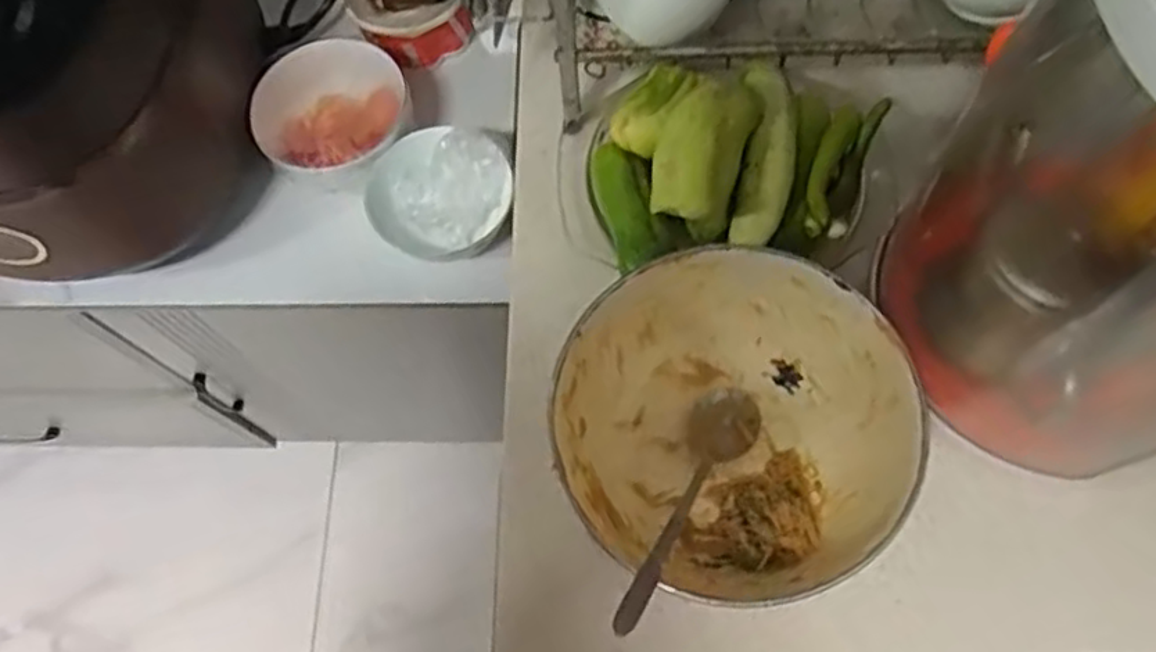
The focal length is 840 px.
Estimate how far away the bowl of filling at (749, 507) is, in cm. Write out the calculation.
Edges: (547, 426), (926, 426)
Real size ~ 22.8 cm
Size in pixels = 926 - 547 = 379 px
Depth = focal length * real size / size in pixels = 840 * 22.8 / 379 = 50.5 cm
